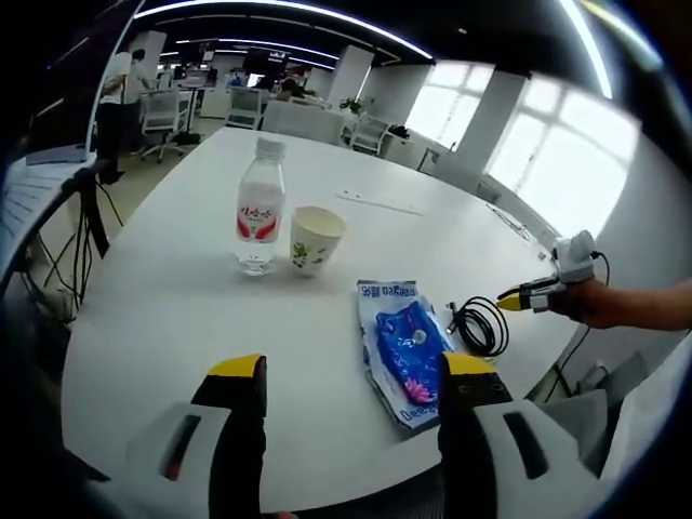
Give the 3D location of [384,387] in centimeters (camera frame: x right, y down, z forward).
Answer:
(3.4, 13.9, 21.6)

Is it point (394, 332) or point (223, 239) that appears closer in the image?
point (394, 332)

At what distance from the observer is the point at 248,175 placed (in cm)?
20.6

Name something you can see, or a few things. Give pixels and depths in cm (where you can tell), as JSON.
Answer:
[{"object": "white table", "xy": [162, 314], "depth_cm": 18.7}, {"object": "paper cup", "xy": [313, 237], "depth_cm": 27.2}, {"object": "water bottle", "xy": [257, 207]}, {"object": "coiled black cable", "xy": [481, 324]}, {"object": "blue packet", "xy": [402, 351], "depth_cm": 25.4}]

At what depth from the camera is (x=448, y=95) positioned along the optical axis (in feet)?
9.919

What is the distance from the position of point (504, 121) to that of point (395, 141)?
1.691 meters

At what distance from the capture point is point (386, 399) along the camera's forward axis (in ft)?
0.674

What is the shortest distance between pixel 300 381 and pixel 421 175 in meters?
1.245

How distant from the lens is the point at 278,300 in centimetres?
27.2

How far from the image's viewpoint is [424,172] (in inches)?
125.37

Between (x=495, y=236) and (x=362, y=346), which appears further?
(x=495, y=236)

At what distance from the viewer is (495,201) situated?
7.847 feet

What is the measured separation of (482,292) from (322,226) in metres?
0.396

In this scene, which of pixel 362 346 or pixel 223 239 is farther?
pixel 223 239

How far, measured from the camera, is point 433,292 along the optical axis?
39.7 centimetres

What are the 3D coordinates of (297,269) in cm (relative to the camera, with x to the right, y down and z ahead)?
(-7.7, 1.6, 31.2)

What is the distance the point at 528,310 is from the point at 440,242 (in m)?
0.330

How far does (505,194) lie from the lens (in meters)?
2.269
